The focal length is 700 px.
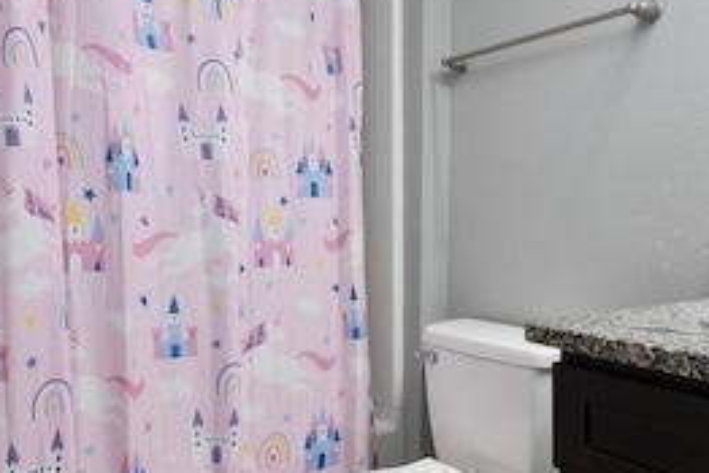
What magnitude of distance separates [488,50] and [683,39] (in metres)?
0.50

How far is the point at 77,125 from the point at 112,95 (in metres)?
0.10

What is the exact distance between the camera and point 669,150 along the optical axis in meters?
1.43

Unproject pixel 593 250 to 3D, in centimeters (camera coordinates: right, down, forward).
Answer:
(55, 3, 159)

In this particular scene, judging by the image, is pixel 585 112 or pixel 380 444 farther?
pixel 380 444

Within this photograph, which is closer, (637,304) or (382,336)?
(637,304)

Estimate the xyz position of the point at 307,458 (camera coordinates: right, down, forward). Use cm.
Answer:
(-12, 59, 189)

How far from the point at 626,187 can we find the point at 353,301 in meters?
0.80

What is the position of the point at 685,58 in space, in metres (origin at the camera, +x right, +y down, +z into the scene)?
(0.68, -0.37, 1.39)

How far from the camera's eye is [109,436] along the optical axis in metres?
1.62

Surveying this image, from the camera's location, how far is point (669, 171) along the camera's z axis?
56.3 inches

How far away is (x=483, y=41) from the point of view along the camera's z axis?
1.87 meters

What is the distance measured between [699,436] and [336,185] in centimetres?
125

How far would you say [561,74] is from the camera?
1651mm

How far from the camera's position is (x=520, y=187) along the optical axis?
69.5 inches

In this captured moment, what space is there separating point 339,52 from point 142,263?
81 centimetres

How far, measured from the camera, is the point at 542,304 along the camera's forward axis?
172cm

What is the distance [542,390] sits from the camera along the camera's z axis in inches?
57.3

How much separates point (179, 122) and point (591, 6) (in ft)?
3.32

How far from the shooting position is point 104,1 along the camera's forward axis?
5.20 ft
